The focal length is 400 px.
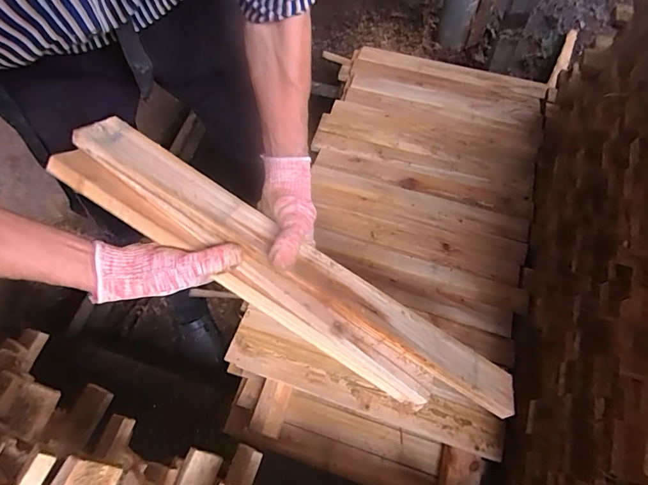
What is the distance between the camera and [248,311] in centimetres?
76.4

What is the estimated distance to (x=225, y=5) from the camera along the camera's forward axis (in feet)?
1.725

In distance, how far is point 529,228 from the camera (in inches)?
33.93

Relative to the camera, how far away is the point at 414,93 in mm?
1021

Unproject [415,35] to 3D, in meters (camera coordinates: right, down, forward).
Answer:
(0.341, -0.770, 1.474)

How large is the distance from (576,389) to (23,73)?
0.800m

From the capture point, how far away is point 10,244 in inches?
13.86

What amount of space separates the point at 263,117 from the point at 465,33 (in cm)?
115.9

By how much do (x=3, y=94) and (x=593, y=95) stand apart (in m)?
0.987

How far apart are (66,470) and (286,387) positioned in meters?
0.359

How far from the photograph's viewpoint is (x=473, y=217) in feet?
2.789

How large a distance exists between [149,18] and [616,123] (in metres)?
0.722

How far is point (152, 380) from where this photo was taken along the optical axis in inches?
36.02

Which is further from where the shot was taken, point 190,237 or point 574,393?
point 574,393

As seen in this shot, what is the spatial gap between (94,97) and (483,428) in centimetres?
78.4

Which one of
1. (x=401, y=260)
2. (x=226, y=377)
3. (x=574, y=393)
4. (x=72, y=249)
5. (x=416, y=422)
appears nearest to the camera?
(x=72, y=249)

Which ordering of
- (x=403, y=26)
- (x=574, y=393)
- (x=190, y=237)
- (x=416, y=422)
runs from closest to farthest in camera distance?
(x=190, y=237) < (x=574, y=393) < (x=416, y=422) < (x=403, y=26)

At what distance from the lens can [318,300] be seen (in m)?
0.444

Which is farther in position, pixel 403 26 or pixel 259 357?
pixel 403 26

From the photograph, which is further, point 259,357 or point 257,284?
point 259,357

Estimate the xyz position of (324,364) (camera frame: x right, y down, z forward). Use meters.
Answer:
(0.001, 0.222, 0.720)

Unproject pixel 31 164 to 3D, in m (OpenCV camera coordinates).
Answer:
(-0.921, -0.246, 1.250)

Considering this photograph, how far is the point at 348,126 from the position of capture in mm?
969
